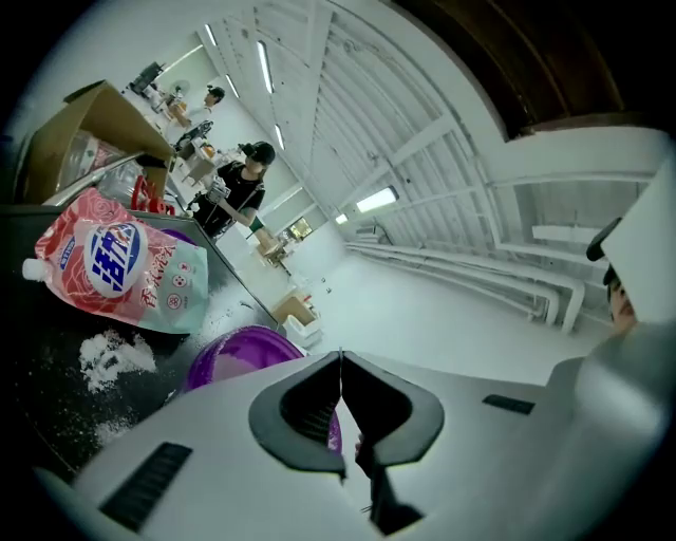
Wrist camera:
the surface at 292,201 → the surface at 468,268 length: 15.4 ft
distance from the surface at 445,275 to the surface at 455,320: 2.0 ft
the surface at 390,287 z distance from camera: 8.7 ft
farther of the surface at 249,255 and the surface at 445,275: the surface at 249,255
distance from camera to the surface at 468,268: 4.5 ft
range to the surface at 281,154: 13.4 ft
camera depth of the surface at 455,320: 4.7 ft
